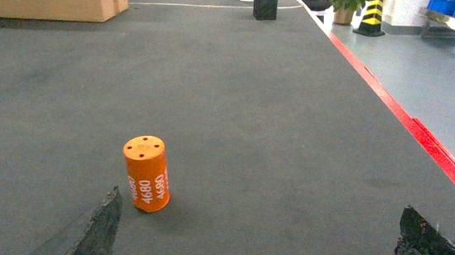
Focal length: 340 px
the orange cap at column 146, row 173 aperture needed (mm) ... 43
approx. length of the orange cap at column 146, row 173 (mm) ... 90
